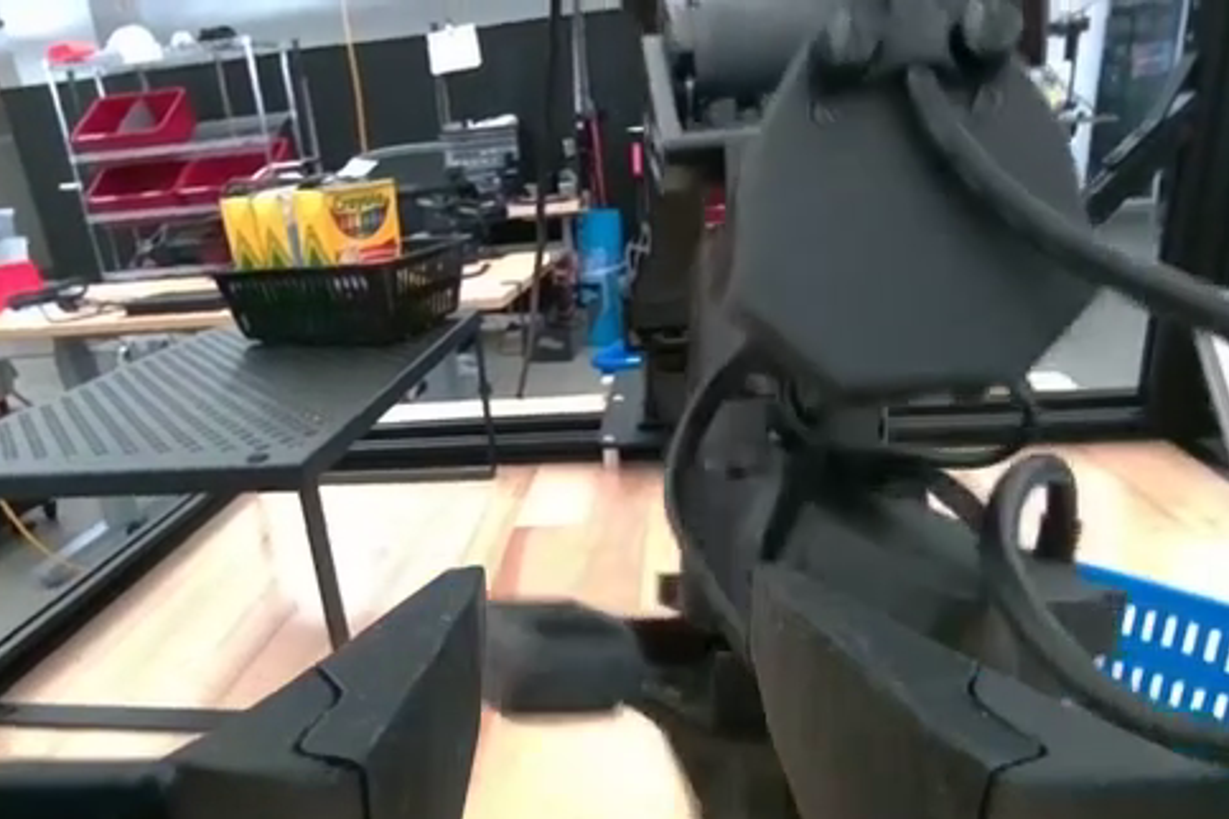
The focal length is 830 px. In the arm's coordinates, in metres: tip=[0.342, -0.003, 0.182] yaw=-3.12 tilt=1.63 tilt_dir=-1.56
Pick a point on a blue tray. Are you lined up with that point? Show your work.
Blue tray: pixel (1222, 662)
Spot straight below the gripper: below the image
Error right in the image ≈ 0.240 m
Error up in the image ≈ 0.185 m
Image right, in the arm's axes = (cos(yaw), sin(yaw)) = (cos(-3.12), sin(-3.12)) = (-1.000, -0.022)
Image up, in the arm's axes = (-sin(yaw), cos(yaw)) = (0.022, -1.000)
Move = error right * image right + error up * image up = 0.240 * (-1.000, -0.022) + 0.185 * (0.022, -1.000) = (-0.236, -0.190) m
Goal = tip + move = (0.342, -0.003) + (-0.236, -0.190) = (0.106, -0.193) m
Distance to move = sqrt((-0.236)^2 + (-0.190)^2) = 0.303 m
Lined up (within 0.02 m)? 0.303 >= 0.02, so no
